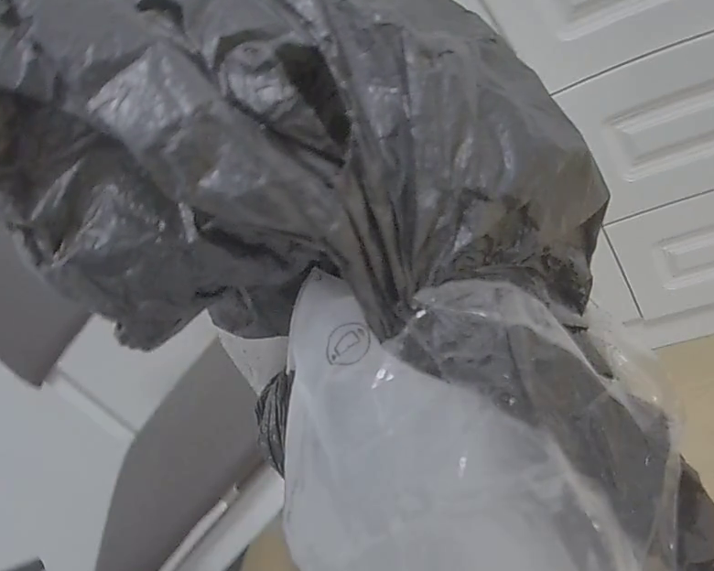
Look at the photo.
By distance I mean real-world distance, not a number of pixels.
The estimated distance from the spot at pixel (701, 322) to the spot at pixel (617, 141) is 334 millimeters.
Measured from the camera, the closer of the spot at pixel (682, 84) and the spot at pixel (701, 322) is the spot at pixel (682, 84).
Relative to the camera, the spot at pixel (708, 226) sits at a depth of 520 millimeters.
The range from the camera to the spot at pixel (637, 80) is 464 millimeters.
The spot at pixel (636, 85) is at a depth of 466 millimeters.
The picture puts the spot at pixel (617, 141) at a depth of 511 millimeters.
